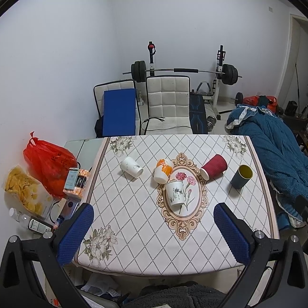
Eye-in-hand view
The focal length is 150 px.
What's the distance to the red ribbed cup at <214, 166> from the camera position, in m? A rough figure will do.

Its depth is about 0.57 meters.

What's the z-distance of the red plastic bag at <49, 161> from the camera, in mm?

Maybe 542 millimeters.

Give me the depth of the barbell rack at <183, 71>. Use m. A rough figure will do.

Around 1.72 meters.

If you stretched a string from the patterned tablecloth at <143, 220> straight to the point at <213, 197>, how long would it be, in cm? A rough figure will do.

Roughly 30 centimeters.

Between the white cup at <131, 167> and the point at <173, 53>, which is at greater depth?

The point at <173, 53> sits farther back.

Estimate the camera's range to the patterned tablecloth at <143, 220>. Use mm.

It's 515 millimeters away.

